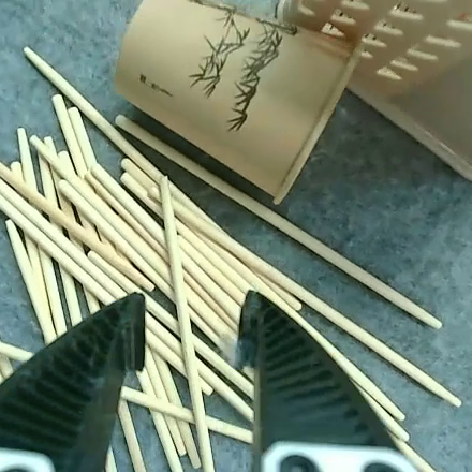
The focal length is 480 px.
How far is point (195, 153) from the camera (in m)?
0.25
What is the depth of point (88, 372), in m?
0.10
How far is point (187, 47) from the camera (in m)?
0.19
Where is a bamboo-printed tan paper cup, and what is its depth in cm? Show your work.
Pixel: (244, 85)
Edges: (130, 24), (323, 128)
Size in the image = √((323 - 130)² + (128 - 24)²) = 219 px
Real size ≈ 8.7 cm
Distance = focal length · real size / size in the image = 480 · 8.7 / 219 = 19.1 cm
